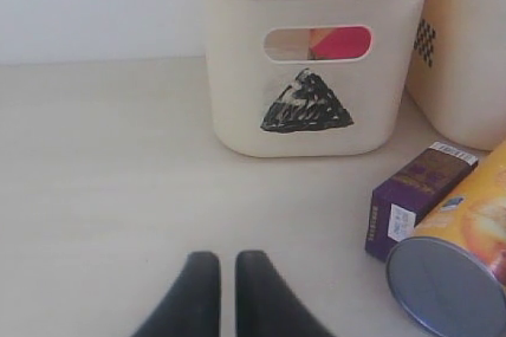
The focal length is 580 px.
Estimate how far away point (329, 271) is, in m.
0.382
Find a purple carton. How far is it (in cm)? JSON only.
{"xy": [414, 196], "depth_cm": 36.1}
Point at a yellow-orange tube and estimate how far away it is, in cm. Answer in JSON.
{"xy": [498, 232], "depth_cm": 31.4}
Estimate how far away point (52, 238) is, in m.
0.417
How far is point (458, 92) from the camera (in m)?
0.479
